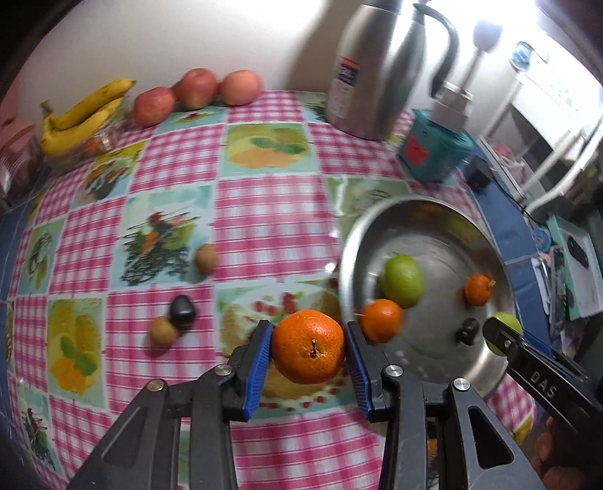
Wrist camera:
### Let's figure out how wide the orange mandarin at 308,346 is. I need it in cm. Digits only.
3.3

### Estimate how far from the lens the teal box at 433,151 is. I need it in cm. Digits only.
23.4

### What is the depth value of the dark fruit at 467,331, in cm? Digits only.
18.4

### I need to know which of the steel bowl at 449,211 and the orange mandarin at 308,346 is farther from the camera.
steel bowl

